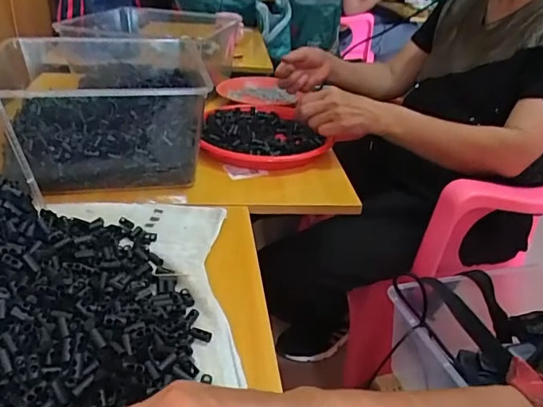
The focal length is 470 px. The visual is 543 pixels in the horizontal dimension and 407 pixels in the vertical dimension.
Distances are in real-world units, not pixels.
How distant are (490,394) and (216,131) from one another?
21.30 inches

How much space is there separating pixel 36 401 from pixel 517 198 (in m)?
0.689

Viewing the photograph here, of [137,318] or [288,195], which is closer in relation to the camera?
[137,318]

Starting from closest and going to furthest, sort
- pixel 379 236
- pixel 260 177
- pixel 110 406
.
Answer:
pixel 110 406
pixel 260 177
pixel 379 236

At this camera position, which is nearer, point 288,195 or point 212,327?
point 212,327

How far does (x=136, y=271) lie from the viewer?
0.470 m

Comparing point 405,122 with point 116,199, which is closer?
point 116,199

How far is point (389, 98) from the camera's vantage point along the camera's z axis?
106.4cm

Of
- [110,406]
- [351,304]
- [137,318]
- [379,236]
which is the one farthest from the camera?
[351,304]

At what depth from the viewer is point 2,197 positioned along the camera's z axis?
44.1cm

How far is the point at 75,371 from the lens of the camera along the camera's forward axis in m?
0.335

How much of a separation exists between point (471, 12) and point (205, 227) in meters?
0.673

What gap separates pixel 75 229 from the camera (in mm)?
497

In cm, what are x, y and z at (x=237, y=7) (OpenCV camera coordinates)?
(-14.5, -82.6, 198.0)

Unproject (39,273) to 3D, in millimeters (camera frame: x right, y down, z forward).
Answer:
(-202, 61, 403)

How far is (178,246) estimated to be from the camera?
52.5cm

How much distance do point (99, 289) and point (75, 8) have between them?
3.020 feet

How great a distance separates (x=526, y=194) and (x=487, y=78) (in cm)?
20.8

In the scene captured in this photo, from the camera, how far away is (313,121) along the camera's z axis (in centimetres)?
71.5

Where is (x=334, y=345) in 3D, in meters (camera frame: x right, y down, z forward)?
(0.137, 0.311, 1.037)

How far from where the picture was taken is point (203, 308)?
1.447ft

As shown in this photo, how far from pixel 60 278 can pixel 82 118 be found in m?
0.425

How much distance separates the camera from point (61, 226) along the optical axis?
0.474 meters
